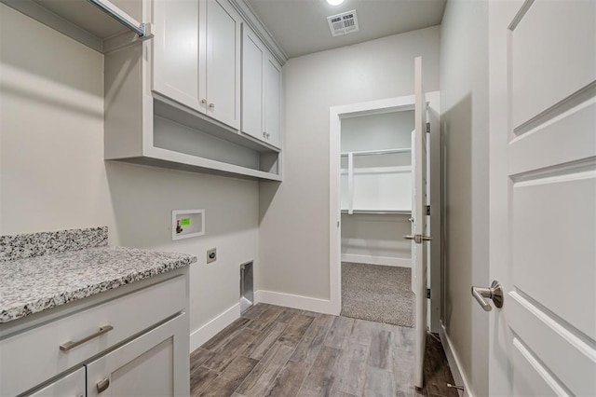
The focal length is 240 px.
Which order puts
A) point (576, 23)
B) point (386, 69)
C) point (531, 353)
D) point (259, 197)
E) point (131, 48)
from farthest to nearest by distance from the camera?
1. point (259, 197)
2. point (386, 69)
3. point (131, 48)
4. point (531, 353)
5. point (576, 23)

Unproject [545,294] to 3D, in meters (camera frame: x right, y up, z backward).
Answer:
(0.52, -0.20, -0.51)

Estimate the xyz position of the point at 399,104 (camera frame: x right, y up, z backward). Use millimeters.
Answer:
(939, 870, -2256)

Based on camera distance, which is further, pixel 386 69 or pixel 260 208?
pixel 260 208

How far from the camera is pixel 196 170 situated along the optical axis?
1812mm

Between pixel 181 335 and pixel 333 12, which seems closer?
pixel 181 335

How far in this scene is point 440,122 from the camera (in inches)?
83.9

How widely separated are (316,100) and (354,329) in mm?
2268

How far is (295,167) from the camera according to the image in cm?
264

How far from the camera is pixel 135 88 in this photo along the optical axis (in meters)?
1.21

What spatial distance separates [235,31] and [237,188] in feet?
4.26

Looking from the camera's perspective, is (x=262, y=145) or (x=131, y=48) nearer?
(x=131, y=48)

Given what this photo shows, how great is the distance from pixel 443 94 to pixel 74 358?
2647 mm

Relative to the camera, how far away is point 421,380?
59.0 inches

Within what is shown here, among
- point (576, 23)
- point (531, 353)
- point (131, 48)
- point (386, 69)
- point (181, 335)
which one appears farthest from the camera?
point (386, 69)

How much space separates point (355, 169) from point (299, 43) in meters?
2.50

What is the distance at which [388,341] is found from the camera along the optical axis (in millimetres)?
1999

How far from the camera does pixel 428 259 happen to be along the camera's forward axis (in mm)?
2135

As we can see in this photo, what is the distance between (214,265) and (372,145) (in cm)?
333

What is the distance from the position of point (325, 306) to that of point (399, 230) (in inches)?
92.3

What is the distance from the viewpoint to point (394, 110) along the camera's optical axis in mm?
2365

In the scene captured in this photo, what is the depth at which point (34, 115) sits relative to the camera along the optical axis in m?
1.08

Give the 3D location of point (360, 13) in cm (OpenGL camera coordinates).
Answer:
(52, 154, -202)
